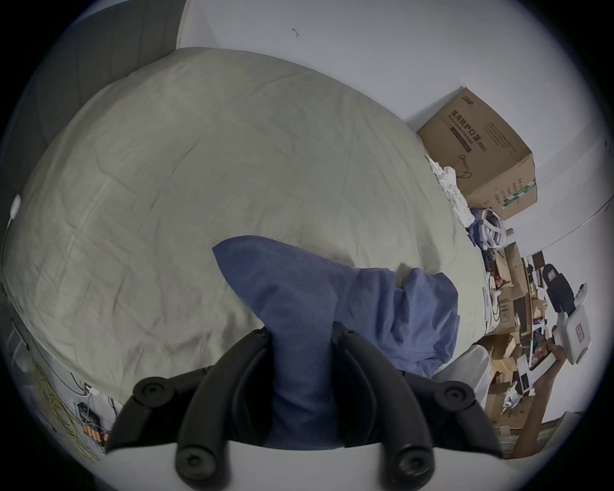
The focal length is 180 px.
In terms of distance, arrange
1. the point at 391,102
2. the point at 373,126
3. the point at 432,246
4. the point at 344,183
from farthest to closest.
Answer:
the point at 391,102, the point at 373,126, the point at 432,246, the point at 344,183

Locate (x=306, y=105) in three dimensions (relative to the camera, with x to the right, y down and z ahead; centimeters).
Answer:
(-0.1, -38.2, 39.5)

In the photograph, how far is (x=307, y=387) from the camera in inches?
3.09

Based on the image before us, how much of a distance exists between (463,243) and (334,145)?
1.975 feet

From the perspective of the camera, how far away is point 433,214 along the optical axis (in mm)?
455

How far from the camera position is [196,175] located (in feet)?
0.677

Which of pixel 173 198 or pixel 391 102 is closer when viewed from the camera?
pixel 173 198

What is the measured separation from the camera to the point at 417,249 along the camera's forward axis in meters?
0.348

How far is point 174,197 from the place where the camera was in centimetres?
18.5

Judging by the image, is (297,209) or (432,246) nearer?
(297,209)

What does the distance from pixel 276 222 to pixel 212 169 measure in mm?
122

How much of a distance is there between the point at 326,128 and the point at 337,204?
0.756ft

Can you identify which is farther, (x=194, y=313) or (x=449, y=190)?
(x=449, y=190)

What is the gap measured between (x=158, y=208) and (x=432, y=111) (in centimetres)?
137.6

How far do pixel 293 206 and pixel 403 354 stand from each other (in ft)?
0.856

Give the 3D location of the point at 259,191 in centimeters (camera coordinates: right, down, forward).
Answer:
(-6.6, -7.5, 23.7)

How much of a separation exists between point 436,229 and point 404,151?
0.334m

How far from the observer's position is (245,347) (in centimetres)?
7.9

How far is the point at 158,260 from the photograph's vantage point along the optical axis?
0.506ft

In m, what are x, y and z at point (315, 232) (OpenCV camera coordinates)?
(0.012, -0.020, 0.252)

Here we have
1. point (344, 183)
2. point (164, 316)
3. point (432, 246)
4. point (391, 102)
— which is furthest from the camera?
point (391, 102)

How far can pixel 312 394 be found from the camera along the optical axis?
77 mm

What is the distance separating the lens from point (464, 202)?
0.592 m
